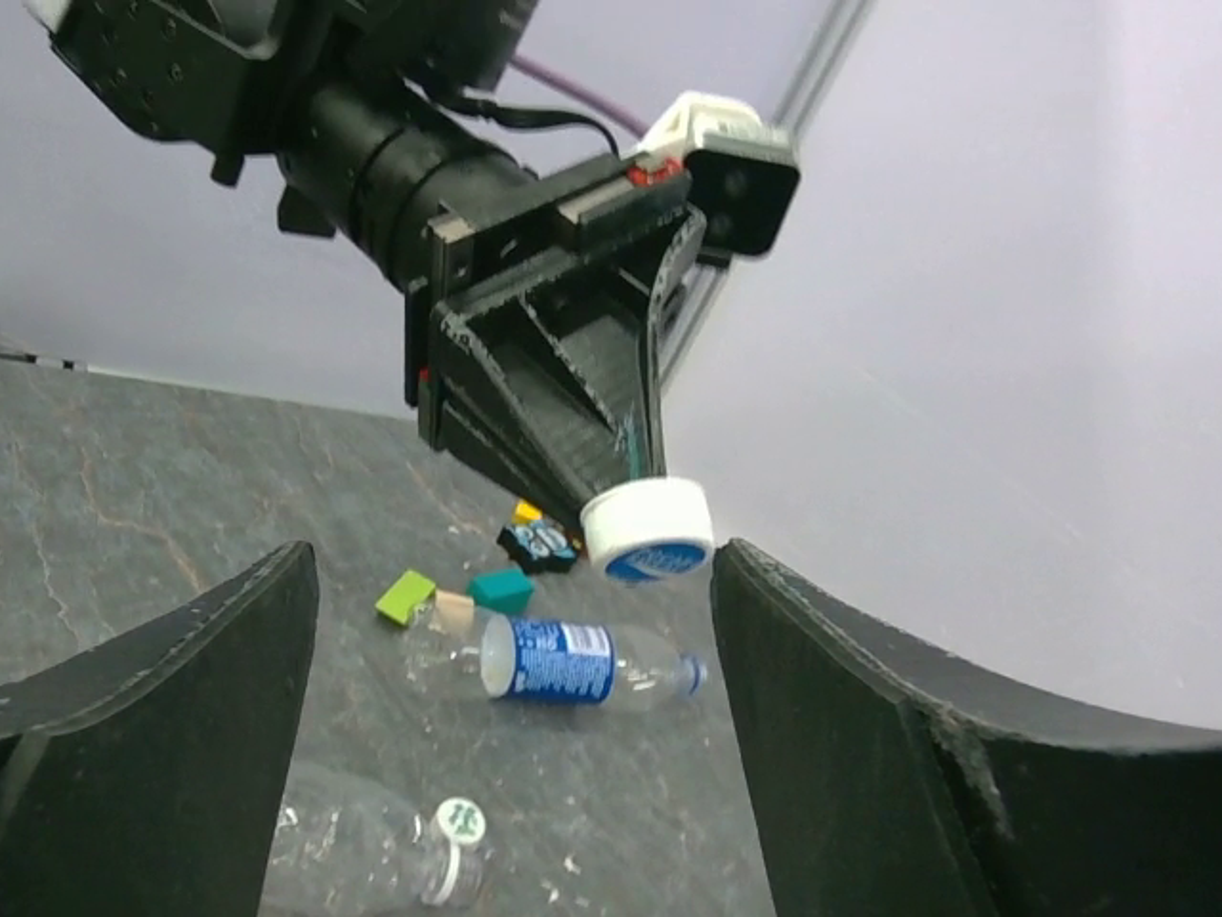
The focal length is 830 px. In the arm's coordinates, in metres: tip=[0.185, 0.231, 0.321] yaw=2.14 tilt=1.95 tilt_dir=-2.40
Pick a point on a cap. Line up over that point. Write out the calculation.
Cap: pixel (648, 532)
Spot straight below the gripper: below the picture
Error right in the picture ≈ 0.033 m
Error up in the picture ≈ 0.033 m
Picture right, in the arm's axes = (cos(yaw), sin(yaw)) = (cos(2.14), sin(2.14)) = (-0.539, 0.842)
Picture up, in the arm's axes = (-sin(yaw), cos(yaw)) = (-0.842, -0.539)
Move = error right * picture right + error up * picture up = 0.033 * (-0.539, 0.842) + 0.033 * (-0.842, -0.539) = (-0.046, 0.010) m
New position = tip + move = (0.185, 0.231) + (-0.046, 0.010) = (0.139, 0.241) m
Distance to move = sqrt((-0.046)^2 + 0.010^2) = 0.047 m
Lined up before the move (within 0.02 m)? 0.047 >= 0.02, so no
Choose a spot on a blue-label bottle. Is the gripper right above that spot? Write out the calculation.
Blue-label bottle: pixel (568, 660)
Spot straight below the gripper: below the picture
Error right in the picture ≈ 0.140 m
Error up in the picture ≈ 0.304 m
Picture right, in the arm's axes = (cos(yaw), sin(yaw)) = (cos(2.14), sin(2.14)) = (-0.539, 0.842)
Picture up, in the arm's axes = (-sin(yaw), cos(yaw)) = (-0.842, -0.539)
Move = error right * picture right + error up * picture up = 0.140 * (-0.539, 0.842) + 0.304 * (-0.842, -0.539) = (-0.331, -0.046) m
New position = tip + move = (0.185, 0.231) + (-0.331, -0.046) = (-0.146, 0.185) m
Distance to move = sqrt((-0.331)^2 + (-0.046)^2) = 0.334 m
Lined up (within 0.02 m)? 0.334 >= 0.02, so no
